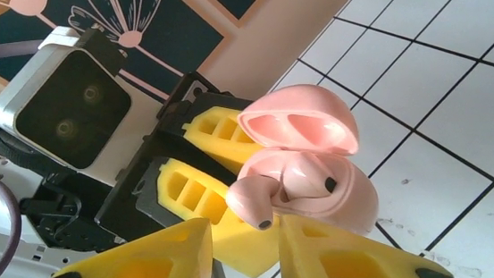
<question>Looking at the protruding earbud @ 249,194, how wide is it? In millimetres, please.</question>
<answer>13 mm</answer>
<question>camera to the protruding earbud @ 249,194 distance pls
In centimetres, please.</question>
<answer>10 cm</answer>
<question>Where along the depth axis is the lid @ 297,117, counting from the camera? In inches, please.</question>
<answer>4 in</answer>
